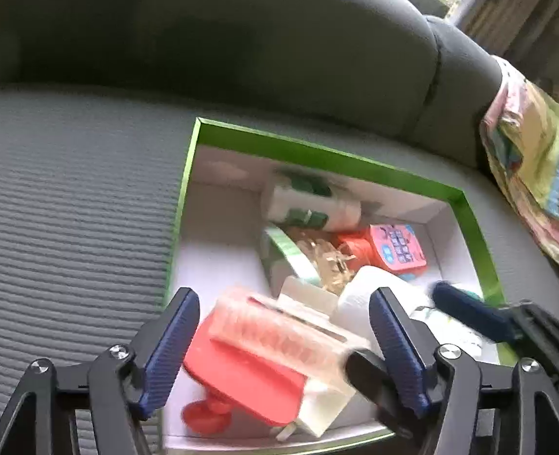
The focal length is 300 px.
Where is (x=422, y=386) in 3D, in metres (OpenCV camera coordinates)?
(0.039, 0.044, 0.068)

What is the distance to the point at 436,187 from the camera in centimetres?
27.4

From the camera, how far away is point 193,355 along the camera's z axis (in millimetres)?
133

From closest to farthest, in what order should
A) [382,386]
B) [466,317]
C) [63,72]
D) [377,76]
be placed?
[382,386]
[466,317]
[63,72]
[377,76]

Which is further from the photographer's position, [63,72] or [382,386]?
[63,72]

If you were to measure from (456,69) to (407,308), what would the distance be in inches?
18.33

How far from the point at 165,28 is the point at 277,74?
16.2cm

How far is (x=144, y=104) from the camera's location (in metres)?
0.287

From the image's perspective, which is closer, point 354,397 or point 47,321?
point 47,321

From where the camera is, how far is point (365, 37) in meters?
0.354

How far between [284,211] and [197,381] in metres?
0.145

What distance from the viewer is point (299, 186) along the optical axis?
9.33 inches

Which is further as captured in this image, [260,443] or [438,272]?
[438,272]

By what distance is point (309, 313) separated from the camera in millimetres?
173

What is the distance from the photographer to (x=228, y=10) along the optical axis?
297 mm

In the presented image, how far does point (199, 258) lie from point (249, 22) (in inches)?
11.63

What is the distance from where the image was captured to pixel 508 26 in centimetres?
65.3

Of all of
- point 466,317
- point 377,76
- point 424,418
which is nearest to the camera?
point 424,418

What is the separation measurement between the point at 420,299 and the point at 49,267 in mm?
251

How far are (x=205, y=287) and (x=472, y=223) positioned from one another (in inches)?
10.34

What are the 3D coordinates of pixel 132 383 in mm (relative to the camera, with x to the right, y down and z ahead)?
(-42, 45, 70)

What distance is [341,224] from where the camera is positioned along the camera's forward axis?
0.822 feet

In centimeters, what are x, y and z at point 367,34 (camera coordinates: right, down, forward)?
(12.5, -27.4, 35.1)
